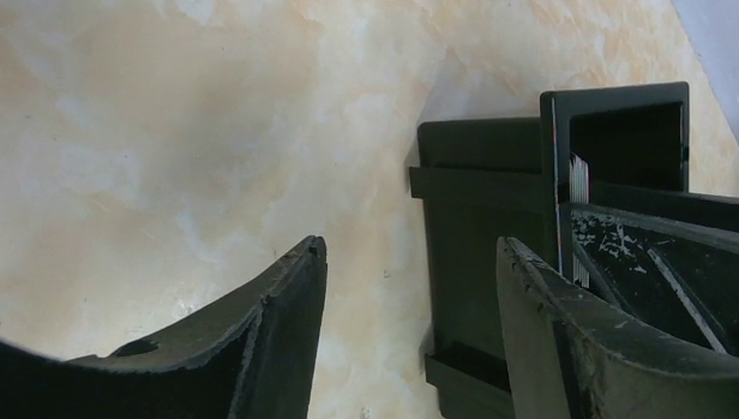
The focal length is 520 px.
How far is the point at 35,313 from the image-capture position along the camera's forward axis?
15.4 cm

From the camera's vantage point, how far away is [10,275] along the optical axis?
14.9cm

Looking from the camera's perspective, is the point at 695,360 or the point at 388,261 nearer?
the point at 695,360

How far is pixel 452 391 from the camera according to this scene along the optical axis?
0.239 metres

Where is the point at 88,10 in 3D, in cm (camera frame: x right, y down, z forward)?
(-8.1, -5.8, 15.3)

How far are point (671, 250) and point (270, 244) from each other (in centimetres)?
14.4

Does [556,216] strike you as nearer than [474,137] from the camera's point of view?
Yes

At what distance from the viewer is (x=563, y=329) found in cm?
8.5

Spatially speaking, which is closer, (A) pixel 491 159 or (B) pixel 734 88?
(A) pixel 491 159

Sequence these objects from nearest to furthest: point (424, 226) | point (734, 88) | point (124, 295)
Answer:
point (124, 295)
point (424, 226)
point (734, 88)

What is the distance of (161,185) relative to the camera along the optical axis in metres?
0.171

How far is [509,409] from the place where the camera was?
206 millimetres

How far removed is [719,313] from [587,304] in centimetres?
11.0

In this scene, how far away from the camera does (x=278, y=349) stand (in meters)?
0.100

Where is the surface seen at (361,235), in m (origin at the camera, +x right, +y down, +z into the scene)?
(-0.003, 0.011, 0.222)

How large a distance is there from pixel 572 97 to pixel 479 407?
0.444 feet

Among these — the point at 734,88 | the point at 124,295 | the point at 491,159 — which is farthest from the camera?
the point at 734,88

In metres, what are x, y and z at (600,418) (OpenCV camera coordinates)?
(0.030, 0.027, 0.067)

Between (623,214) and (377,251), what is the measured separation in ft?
0.332

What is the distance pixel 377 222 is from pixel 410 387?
0.273 feet

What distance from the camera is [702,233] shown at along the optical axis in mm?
168

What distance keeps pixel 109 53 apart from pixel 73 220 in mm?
50

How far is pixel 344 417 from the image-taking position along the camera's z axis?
0.226 m
